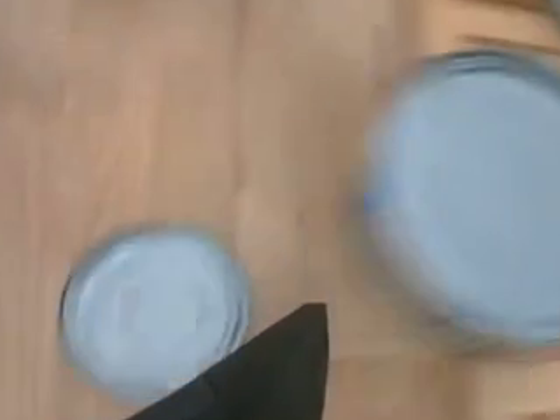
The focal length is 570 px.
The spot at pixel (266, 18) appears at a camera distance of 38.8 cm.
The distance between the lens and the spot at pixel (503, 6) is 20.6 cm.
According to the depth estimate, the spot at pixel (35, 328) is 29.7 cm from the camera.
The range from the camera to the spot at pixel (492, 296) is 12.6 cm.
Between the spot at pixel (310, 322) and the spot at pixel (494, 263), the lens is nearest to the spot at pixel (310, 322).
